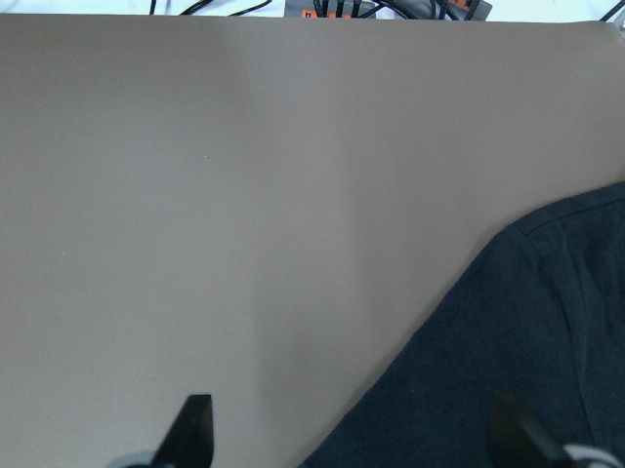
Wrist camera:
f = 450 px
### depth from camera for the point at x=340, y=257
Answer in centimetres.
31.7 centimetres

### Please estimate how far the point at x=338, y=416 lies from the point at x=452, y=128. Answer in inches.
9.5 inches

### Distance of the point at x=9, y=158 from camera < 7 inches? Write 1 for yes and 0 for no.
0

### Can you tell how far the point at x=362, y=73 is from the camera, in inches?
15.1 inches

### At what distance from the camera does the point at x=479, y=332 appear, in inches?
11.8 inches

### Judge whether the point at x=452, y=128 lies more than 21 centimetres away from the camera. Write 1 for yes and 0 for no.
1

